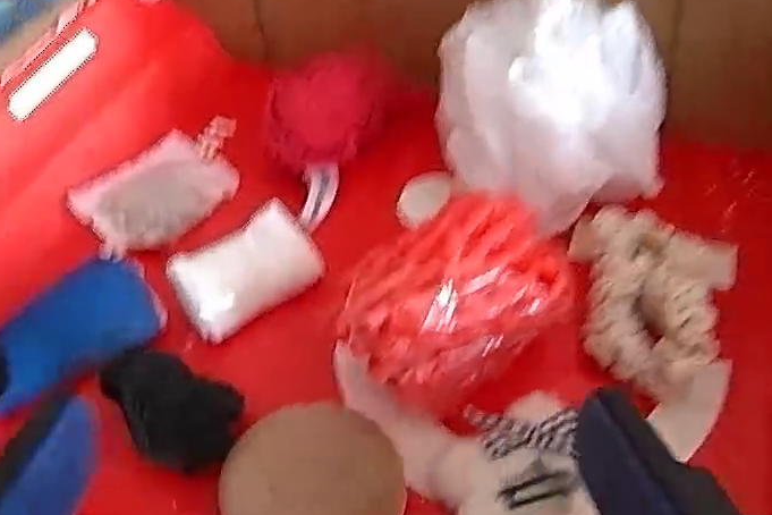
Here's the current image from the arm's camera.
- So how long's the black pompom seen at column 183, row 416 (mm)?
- I'd say 44mm.
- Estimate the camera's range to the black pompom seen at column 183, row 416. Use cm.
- Somewhere near 18.8cm.
